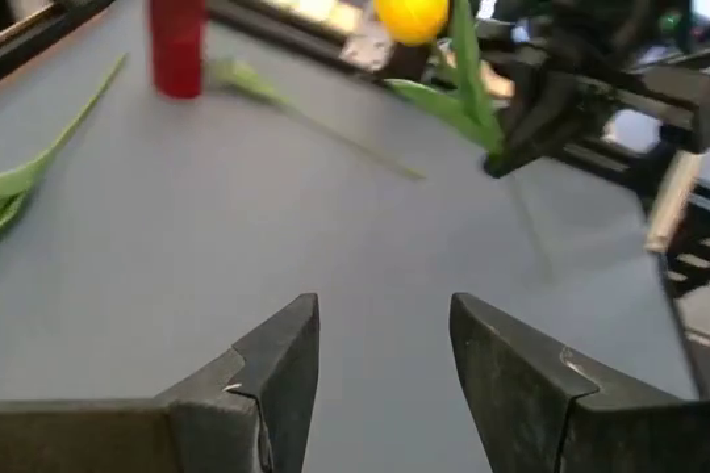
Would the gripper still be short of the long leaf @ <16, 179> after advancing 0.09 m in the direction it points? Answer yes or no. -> yes
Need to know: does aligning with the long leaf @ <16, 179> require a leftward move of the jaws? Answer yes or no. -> yes
